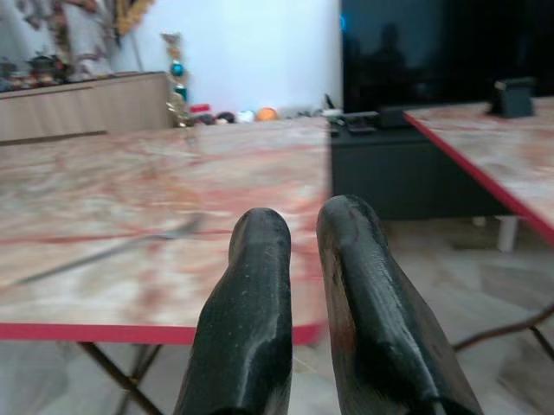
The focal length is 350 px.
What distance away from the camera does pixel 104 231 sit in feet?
1.39

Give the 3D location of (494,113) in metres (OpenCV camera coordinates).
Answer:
(0.476, -0.199, 0.769)

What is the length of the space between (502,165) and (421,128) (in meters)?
0.30

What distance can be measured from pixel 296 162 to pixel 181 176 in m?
0.20

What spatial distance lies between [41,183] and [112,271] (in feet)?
1.46

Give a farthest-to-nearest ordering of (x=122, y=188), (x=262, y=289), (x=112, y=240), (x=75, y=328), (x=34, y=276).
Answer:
(x=122, y=188), (x=112, y=240), (x=34, y=276), (x=75, y=328), (x=262, y=289)

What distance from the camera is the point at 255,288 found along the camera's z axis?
6.5 centimetres

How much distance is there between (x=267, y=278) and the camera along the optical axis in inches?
2.67

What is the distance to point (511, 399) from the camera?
87.1cm

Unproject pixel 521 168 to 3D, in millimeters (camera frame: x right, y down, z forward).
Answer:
(316, -46, 454)

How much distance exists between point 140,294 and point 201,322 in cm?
26.5

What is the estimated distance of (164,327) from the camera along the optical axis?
10.29 inches

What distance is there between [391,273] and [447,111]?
0.87m

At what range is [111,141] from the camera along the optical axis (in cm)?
93.5

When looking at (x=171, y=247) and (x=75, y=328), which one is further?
(x=171, y=247)

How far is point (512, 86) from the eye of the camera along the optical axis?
742mm

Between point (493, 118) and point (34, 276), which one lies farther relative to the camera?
point (493, 118)

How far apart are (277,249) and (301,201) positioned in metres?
0.36

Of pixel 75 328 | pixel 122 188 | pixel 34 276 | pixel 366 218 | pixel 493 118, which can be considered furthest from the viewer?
pixel 493 118

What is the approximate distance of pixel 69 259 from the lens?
36.9 centimetres

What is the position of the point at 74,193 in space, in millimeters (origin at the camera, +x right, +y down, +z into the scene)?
(-346, -17, 581)

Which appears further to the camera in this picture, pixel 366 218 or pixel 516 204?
pixel 516 204

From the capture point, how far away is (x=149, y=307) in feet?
0.93
